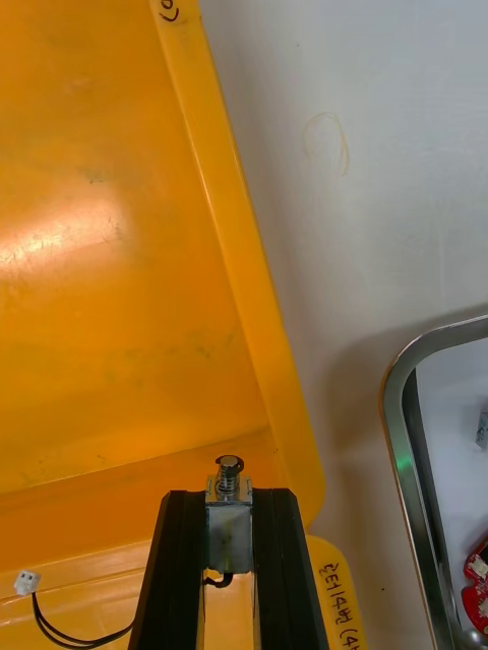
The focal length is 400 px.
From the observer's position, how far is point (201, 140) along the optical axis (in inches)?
5.78

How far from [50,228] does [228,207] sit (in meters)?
0.120

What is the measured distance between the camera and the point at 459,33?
0.196 metres

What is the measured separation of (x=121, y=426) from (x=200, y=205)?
5.51 inches

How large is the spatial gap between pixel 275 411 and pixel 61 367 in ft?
0.452

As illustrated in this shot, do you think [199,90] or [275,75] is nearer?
[199,90]

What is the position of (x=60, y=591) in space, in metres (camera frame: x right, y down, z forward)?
(-0.085, 0.135, 0.192)

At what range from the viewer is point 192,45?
14.0 centimetres

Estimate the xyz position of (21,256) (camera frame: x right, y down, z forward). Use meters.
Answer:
(-0.119, -0.033, 0.223)

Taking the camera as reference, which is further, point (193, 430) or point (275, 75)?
point (193, 430)

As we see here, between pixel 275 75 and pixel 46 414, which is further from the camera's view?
pixel 46 414

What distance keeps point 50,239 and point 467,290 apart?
236 millimetres

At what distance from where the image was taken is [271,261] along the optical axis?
0.731 ft

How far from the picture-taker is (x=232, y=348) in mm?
233

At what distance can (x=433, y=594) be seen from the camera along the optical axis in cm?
23.0

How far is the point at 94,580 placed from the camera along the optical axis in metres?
0.191

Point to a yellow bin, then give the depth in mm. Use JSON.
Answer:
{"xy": [101, 255], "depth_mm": 222}

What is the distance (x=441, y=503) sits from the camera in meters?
0.250

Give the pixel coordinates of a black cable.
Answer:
[46,625]
